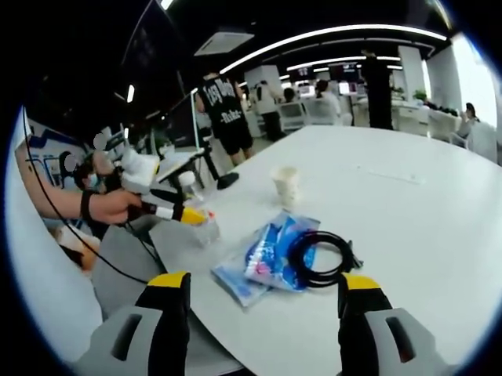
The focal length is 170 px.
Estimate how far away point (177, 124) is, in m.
0.667
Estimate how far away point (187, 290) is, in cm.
8.5
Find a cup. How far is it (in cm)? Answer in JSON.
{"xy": [286, 186], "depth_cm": 38.7}
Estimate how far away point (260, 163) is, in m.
0.716
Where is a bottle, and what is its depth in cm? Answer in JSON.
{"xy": [200, 223], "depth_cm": 31.3}
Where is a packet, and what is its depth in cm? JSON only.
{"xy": [263, 259], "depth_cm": 27.8}
